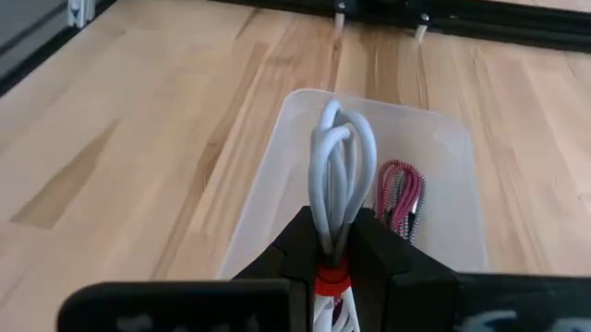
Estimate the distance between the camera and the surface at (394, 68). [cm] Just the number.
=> 34.7
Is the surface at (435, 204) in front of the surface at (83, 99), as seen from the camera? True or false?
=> true
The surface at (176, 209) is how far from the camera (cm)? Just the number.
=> 22.7
